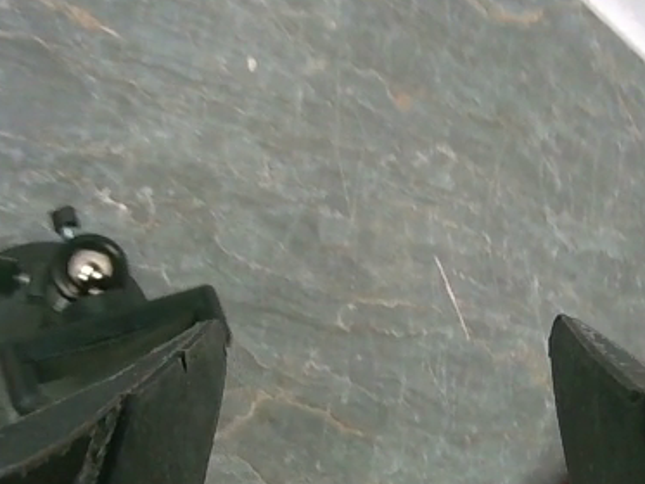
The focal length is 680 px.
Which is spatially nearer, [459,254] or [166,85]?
[166,85]

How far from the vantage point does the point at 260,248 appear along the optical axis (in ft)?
1.54

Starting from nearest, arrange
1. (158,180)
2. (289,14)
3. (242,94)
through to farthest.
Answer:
1. (158,180)
2. (242,94)
3. (289,14)

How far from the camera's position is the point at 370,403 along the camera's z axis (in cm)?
47.0

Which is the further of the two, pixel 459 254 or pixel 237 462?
pixel 459 254

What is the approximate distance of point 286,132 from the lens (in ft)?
1.66

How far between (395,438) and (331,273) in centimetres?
12.4

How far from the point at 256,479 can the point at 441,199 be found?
0.26 meters

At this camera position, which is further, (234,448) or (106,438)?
(234,448)

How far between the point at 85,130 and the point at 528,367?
1.214ft

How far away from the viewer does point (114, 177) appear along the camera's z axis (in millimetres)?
445

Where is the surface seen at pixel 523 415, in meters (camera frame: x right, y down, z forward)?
(0.158, 0.137, 0.519)

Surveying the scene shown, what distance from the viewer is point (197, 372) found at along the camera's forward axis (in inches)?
5.20

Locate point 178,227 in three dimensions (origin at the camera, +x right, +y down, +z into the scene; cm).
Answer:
(-9.2, -0.9, 45.2)

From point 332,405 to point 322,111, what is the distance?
8.64 inches

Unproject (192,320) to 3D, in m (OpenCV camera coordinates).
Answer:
(-0.045, 0.028, 0.246)

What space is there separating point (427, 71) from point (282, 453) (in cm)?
33.6

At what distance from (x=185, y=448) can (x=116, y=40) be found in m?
0.40

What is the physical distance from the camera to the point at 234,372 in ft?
1.44

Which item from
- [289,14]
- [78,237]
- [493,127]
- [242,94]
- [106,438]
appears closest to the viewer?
[106,438]

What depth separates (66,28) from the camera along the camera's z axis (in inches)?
18.09

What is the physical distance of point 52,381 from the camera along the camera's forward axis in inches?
9.23

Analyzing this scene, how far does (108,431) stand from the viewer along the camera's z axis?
0.09m
